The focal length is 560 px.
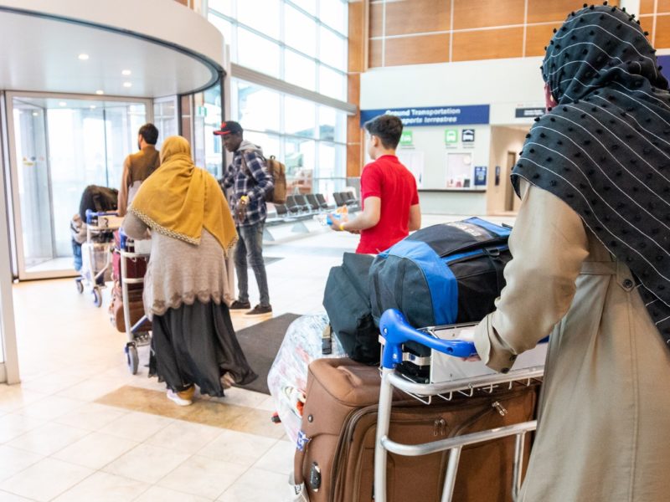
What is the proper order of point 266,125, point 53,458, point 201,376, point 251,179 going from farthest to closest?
point 266,125
point 251,179
point 201,376
point 53,458

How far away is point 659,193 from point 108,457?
2509mm

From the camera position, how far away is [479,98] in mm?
16000

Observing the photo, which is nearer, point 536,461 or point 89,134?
point 536,461

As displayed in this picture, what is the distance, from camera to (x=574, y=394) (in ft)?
3.62

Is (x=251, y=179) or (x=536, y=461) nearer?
(x=536, y=461)

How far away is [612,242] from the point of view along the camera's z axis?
1.02 m

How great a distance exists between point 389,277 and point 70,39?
4.30 metres

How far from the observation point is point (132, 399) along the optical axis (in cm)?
326

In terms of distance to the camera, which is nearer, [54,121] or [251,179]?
[251,179]

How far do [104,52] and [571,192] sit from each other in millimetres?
4996

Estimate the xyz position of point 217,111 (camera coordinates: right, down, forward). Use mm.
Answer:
(-1303, -1544, 6184)

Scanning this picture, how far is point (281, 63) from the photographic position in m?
13.9

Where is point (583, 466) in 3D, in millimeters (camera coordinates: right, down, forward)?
(480, 417, 1080)

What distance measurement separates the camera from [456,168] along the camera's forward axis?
16.9 metres

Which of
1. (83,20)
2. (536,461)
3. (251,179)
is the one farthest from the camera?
(251,179)

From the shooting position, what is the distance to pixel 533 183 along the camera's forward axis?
104 cm

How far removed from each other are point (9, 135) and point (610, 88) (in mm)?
7233

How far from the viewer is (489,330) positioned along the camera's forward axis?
1.12m

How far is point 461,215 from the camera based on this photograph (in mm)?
16734

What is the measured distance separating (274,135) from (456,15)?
23.8ft

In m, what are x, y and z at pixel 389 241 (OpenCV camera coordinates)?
(0.28, -0.05, 2.86)

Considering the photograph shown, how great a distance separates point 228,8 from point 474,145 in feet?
26.9
